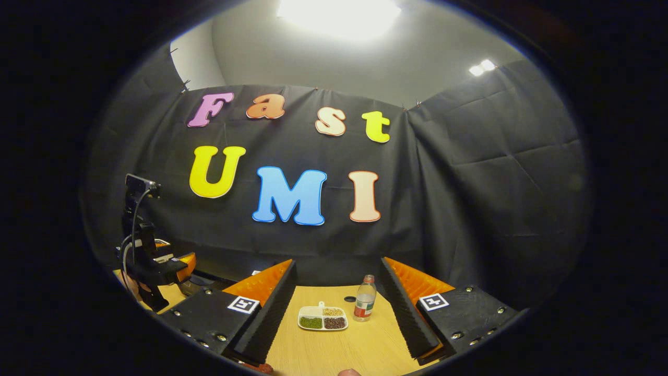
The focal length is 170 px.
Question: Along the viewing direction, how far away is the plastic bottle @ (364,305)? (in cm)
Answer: 38.5

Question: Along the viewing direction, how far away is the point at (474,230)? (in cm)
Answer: 54.9

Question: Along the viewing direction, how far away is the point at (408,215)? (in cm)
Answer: 83.8

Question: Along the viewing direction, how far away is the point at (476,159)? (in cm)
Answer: 58.2

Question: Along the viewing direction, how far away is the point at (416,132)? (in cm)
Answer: 99.0

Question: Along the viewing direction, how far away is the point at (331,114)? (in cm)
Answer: 91.1

